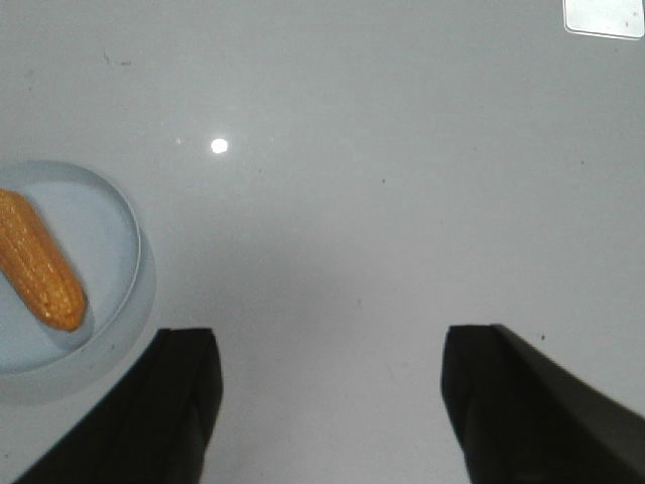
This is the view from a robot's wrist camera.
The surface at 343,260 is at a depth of 42 centimetres.
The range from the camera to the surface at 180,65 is 49 centimetres.
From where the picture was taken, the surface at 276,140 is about 46 centimetres away.
